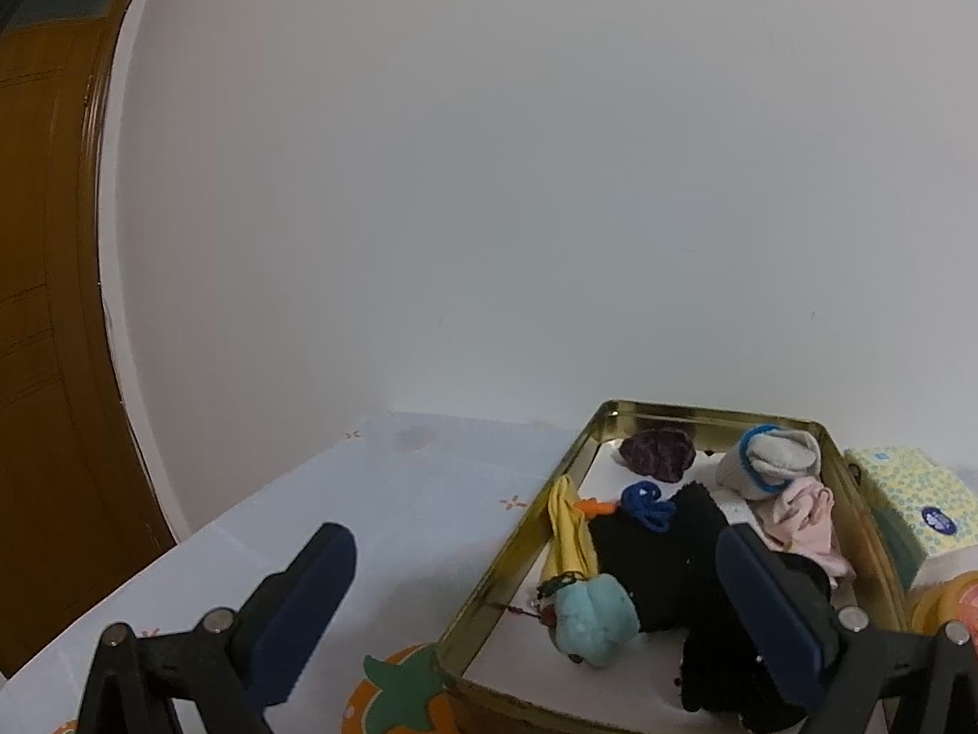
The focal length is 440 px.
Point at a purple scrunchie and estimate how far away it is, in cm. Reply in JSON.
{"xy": [659, 454], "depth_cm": 32.7}
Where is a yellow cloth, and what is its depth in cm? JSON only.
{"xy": [573, 550], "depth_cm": 22.1}
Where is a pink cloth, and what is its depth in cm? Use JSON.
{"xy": [797, 518], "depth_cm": 21.5}
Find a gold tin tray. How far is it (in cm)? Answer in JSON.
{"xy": [497, 720], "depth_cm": 11.7}
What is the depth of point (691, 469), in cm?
34.2
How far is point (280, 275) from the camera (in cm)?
51.0
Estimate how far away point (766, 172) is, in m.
0.297
